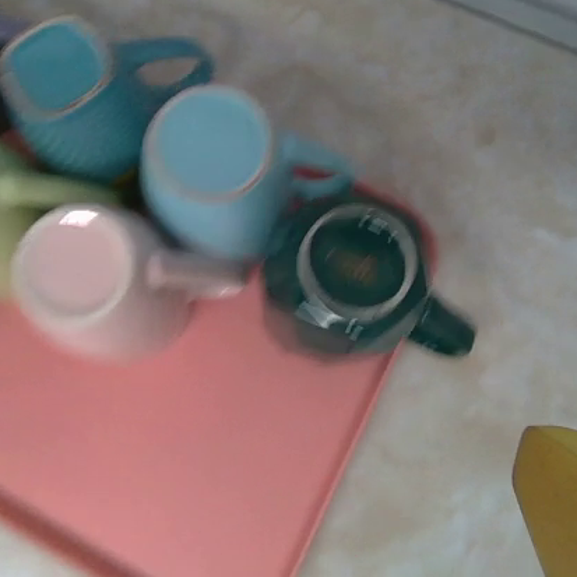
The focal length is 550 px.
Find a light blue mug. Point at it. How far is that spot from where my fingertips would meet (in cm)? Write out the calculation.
Where the fingertips would meet: pixel (247, 455), depth ~ 9.3 cm
Light blue mug: pixel (220, 179), depth ~ 24.2 cm
Forward = object depth - fingertip depth = 24.2 - 9.3 = 14.9 cm
Right of the fingertips ~ -1.1 cm
Down from the fingertips ~ -6.5 cm
Distance = sqrt(forward**2 + right**2 + down**2) = sqrt(14.9**2 + (-1.1)**2 + (-6.5)**2) = 16.3 cm
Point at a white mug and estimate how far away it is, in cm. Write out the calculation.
Position in the image: (101, 287)
Edges: (87, 355), (150, 226)
Size in pixels = sqrt((150 - 87)**2 + (355 - 226)**2) = 144 px
Actual size ~ 6.7 cm
Depth = focal length * actual size / size in pixels = 550 * 6.7 / 144 = 25.6 cm
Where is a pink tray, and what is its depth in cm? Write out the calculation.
Position in the image: (192, 461)
Edges: (68, 553), (203, 303)
Size in pixels = sqrt((203 - 68)**2 + (553 - 303)**2) = 284 px
Actual size ~ 15.8 cm
Depth = focal length * actual size / size in pixels = 550 * 15.8 / 284 = 30.6 cm
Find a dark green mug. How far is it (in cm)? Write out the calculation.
Position in the image: (344, 270)
Edges: (366, 196), (368, 352)
Size in pixels = sqrt((368 - 366)**2 + (352 - 196)**2) = 156 px
Actual size ~ 6.5 cm
Depth = focal length * actual size / size in pixels = 550 * 6.5 / 156 = 22.9 cm
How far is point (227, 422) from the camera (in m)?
0.32
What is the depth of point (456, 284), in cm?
33.6
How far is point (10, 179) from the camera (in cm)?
25.8
